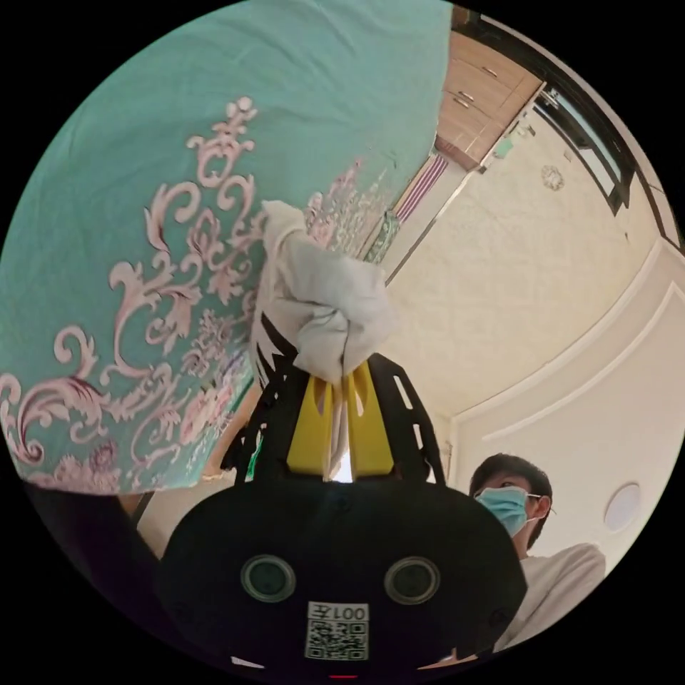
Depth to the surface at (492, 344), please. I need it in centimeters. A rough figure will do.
172
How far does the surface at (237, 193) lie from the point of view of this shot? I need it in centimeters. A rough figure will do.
13
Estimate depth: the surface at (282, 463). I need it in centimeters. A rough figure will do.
6
